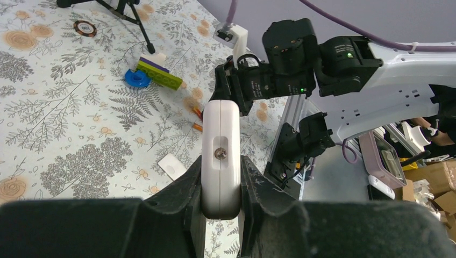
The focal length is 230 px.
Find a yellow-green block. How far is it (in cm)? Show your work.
Pixel: (165, 79)
Edges: (137, 66), (179, 85)
Span in pixels = √((179 − 137)² + (85 − 66)²) = 46 px
Actual span ≈ 9.4 cm
Distance = focal length × actual span / span in pixels = 230 × 9.4 / 46 = 47.0 cm
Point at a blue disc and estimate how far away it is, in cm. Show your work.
Pixel: (136, 79)
Edges: (137, 87), (138, 69)
Span in pixels = √((138 − 137)² + (87 − 69)²) = 18 px
Actual span ≈ 3.7 cm
Distance = focal length × actual span / span in pixels = 230 × 3.7 / 18 = 47.3 cm
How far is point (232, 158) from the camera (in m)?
0.099
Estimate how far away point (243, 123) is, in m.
0.600
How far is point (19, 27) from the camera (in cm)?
38.9
